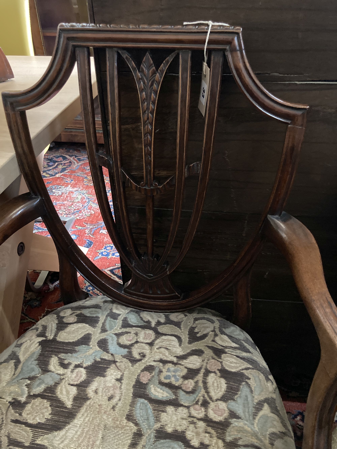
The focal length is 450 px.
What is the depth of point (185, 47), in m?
0.711
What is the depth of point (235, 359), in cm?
83.4
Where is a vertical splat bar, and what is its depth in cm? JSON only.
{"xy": [207, 151], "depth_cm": 78.1}
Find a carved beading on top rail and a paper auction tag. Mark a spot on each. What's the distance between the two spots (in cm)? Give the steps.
Carved beading on top rail: pixel (154, 28), depth ≈ 70.0 cm
Paper auction tag: pixel (204, 88), depth ≈ 76.9 cm
Gap across the image ≈ 11.0 cm
Depth gap = 76.9 - 70.0 = 6.9 cm
Straight-line distance = sqrt(gap across the image^2 + depth gap^2) = sqrt(11.0^2 + 6.9^2) = 13.0 cm
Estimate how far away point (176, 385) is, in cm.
78.8
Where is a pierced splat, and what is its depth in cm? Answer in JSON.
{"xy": [148, 95], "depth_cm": 75.8}
